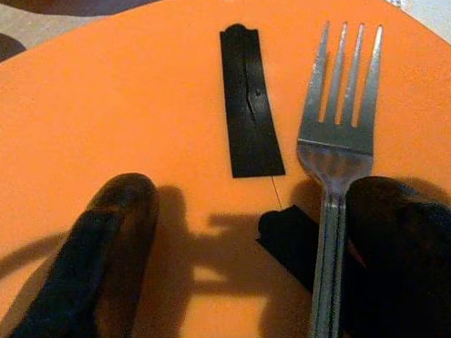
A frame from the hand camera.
[request] A vertical line sweeps across the photo from left to right. Which does it reach last, the longer black strip @ (255, 153) or the silver fork @ (334, 152)?
1. the silver fork
2. the longer black strip
[reply] 1
[request] Sweeping your gaze from the left side of the picture, which of the longer black strip @ (255, 153) or the silver fork @ (334, 152) would you notice earlier?
1. the longer black strip
2. the silver fork
[reply] 1
